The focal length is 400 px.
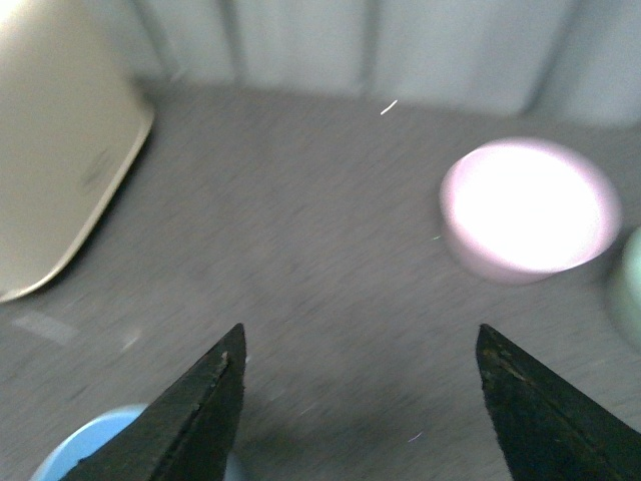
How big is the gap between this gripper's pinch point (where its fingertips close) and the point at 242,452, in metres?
0.24

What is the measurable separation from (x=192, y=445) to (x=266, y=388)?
265 millimetres

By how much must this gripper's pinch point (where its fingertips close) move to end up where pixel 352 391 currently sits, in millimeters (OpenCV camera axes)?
(17, 94, 217)

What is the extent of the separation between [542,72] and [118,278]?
1.523 ft

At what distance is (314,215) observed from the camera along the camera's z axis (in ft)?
1.37

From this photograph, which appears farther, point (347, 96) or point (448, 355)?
point (347, 96)

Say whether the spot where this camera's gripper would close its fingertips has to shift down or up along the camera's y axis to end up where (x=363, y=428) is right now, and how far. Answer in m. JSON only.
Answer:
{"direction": "down", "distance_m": 0.115}

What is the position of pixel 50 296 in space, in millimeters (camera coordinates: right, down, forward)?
(-264, 50, 386)

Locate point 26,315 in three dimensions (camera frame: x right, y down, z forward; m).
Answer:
(-0.277, 0.066, 0.371)

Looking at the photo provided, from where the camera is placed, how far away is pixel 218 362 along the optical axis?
84 mm

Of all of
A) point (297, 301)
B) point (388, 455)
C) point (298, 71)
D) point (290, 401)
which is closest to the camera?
point (388, 455)

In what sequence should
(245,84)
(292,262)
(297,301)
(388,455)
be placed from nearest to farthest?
1. (388,455)
2. (297,301)
3. (292,262)
4. (245,84)

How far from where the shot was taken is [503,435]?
8.8cm

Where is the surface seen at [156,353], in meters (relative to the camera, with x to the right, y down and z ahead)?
(-0.143, 0.094, 0.345)

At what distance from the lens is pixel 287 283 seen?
38.9cm

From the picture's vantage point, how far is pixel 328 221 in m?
0.41

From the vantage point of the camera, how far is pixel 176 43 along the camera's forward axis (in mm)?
440

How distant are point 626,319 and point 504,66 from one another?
250mm

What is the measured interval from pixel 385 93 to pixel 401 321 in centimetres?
24.8

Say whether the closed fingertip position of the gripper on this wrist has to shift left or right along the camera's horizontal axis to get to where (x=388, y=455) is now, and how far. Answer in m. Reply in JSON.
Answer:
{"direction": "right", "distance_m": 0.040}

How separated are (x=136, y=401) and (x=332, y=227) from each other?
232mm

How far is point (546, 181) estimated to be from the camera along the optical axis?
36.0 centimetres

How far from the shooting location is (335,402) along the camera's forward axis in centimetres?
31.1

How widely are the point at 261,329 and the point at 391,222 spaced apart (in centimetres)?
16.7

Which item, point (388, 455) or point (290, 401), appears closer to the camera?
point (388, 455)

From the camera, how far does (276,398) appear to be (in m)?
0.32

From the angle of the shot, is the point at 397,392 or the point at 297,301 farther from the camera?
the point at 297,301
